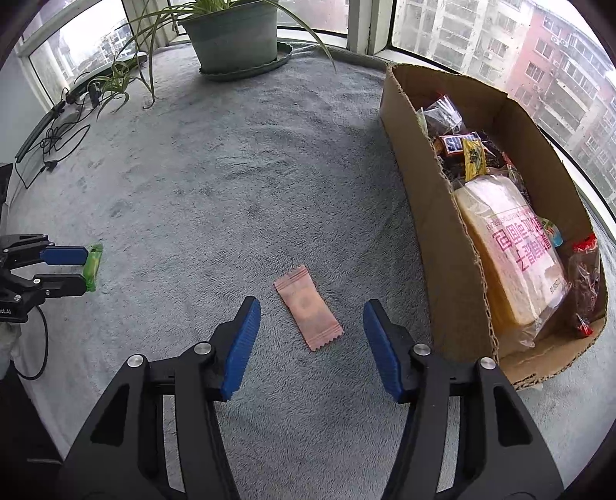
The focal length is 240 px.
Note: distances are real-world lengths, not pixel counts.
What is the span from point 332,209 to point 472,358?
0.131 metres

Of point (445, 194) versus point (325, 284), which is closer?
point (445, 194)

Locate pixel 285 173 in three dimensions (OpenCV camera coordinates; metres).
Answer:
(-0.019, -0.056, 0.184)

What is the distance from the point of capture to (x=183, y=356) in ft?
0.220

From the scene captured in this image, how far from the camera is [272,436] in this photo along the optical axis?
10.6cm

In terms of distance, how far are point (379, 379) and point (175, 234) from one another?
0.177 metres

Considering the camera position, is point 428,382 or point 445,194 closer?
point 428,382

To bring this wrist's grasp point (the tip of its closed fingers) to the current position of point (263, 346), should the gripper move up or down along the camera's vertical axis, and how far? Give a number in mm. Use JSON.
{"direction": "down", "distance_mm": 25}

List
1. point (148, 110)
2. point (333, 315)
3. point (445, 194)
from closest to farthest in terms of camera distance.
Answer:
point (445, 194), point (333, 315), point (148, 110)

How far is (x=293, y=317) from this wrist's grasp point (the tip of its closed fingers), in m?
0.016

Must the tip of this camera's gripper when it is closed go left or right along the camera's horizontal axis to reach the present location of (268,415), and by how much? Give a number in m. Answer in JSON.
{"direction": "left", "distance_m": 0.025}

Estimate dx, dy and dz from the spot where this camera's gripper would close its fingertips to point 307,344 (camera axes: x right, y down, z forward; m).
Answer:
(-0.003, 0.023, 0.001)

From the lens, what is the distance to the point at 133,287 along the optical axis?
5.78 inches

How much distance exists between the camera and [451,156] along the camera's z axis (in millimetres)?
137

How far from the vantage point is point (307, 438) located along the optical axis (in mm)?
104

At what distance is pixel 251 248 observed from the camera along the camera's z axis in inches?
6.20

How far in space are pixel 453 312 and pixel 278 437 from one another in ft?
0.400

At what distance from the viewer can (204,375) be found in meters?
0.063

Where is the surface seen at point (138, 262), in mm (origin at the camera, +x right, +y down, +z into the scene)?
(-139, 16, 156)

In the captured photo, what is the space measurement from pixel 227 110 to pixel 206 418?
282 millimetres

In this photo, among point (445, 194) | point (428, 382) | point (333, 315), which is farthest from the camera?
point (333, 315)

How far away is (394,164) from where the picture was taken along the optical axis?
7.32 inches

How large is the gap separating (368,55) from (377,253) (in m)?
0.333

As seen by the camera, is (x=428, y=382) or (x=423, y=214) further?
(x=423, y=214)

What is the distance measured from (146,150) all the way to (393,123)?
0.265 m

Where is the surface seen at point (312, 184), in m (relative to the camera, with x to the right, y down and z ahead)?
(0.002, -0.046, 0.179)

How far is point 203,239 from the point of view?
0.162 metres
